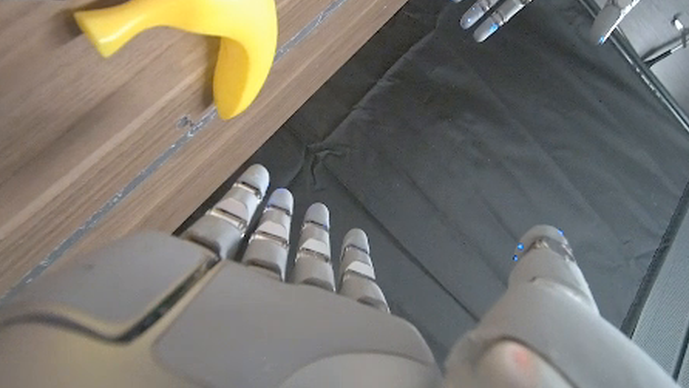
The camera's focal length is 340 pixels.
How far is the yellow toy banana at pixel (190, 23) from me, looking through this camera? Report lengths in meters. Format: JSON
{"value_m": 0.162}
Pick the farther one: the spot at (617, 130) or the spot at (139, 20). Format: JSON
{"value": "spot at (617, 130)"}
How far does the spot at (458, 240) lie from the point of view of this shot? Report lengths in meters. Format: JSON
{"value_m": 0.669}
Compare the depth of the spot at (501, 102) and the spot at (218, 101); which is closer to the camera? Format: JSON
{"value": "spot at (218, 101)"}
What is the direct line distance between the spot at (501, 102) and the yellow toy banana at pixel (190, 23)? Report lengths in meters. Format: JSON
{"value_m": 0.717}
What is the distance between the camera and the spot at (48, 135)? Report lengths in meters. Format: JSON
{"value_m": 0.172}
